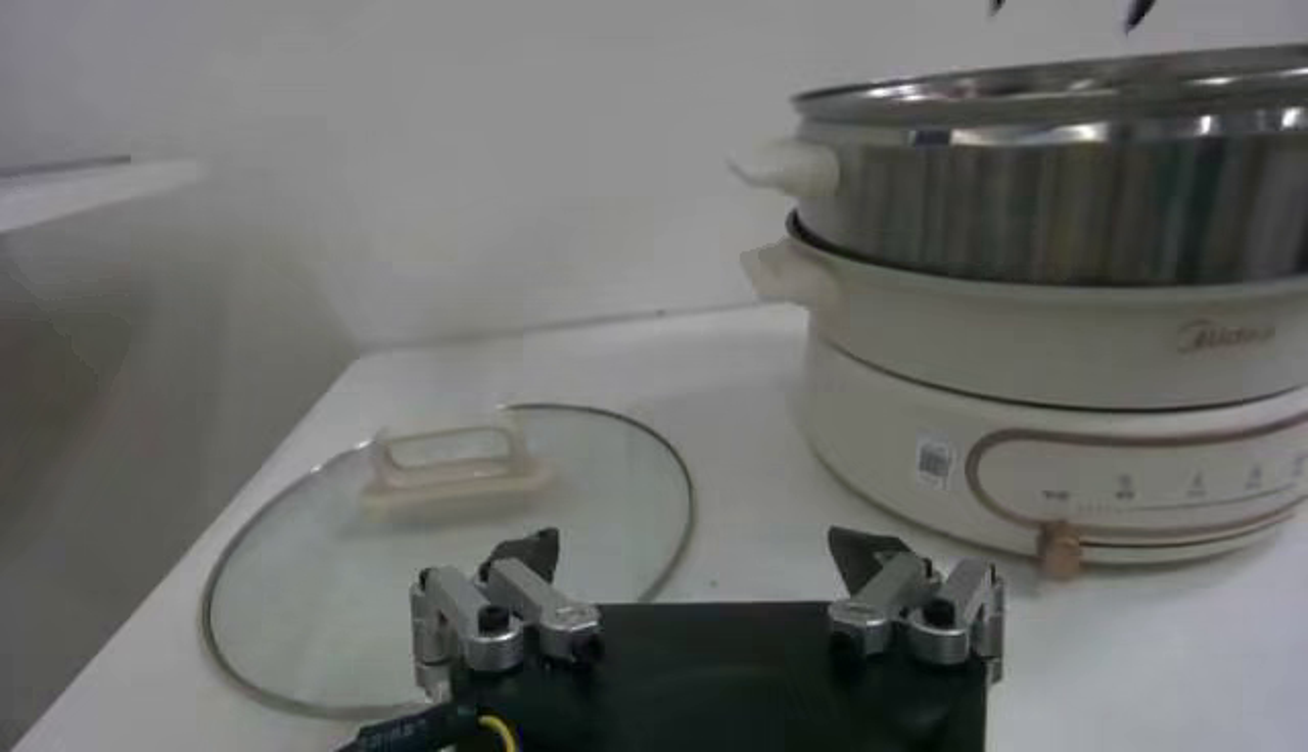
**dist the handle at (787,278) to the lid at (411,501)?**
0.259 m

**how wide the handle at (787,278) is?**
0.028 m

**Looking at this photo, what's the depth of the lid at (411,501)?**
0.408 m

